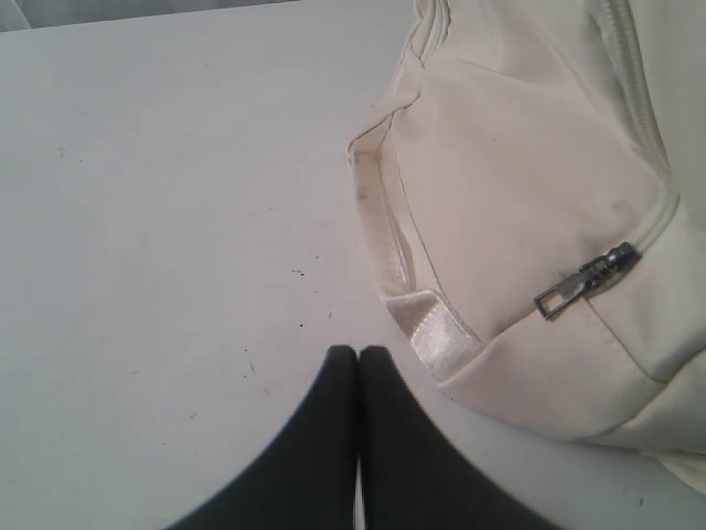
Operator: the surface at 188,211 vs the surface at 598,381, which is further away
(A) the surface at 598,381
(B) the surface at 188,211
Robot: B
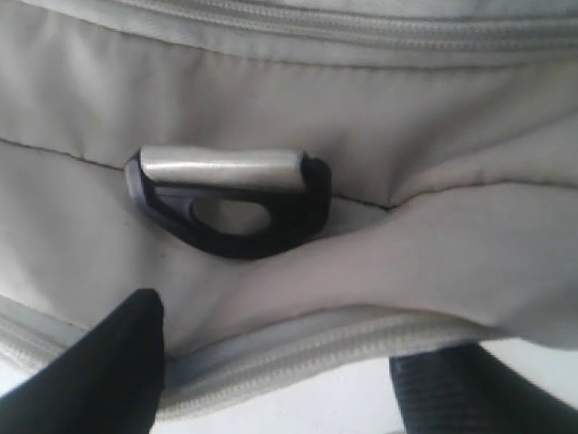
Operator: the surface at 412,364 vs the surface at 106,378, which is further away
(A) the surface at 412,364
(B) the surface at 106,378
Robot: A
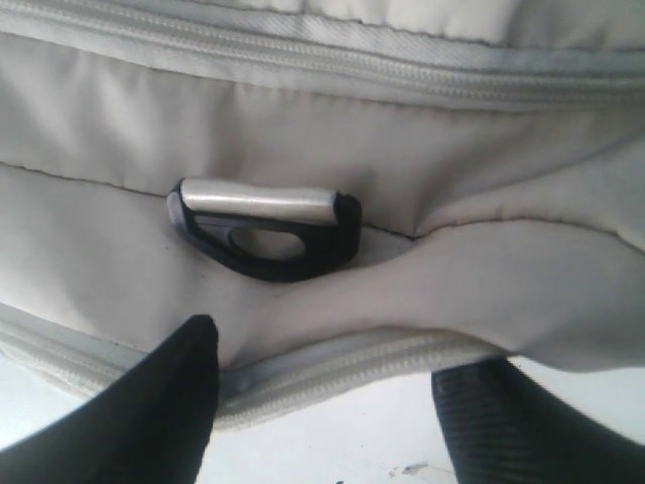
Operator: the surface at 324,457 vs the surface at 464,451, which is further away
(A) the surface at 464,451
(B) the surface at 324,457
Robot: B
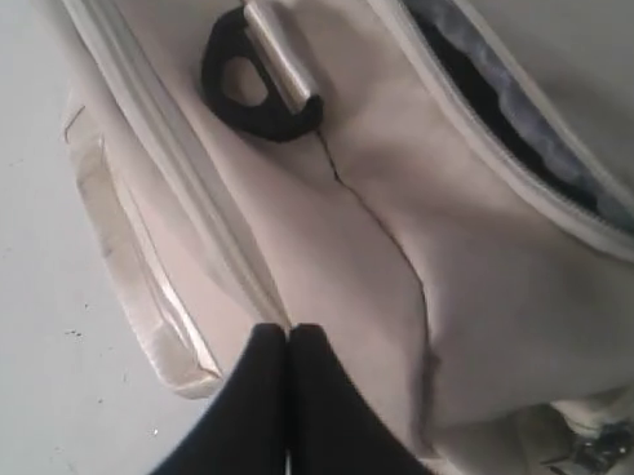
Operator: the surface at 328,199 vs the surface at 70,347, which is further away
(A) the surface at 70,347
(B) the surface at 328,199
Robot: A
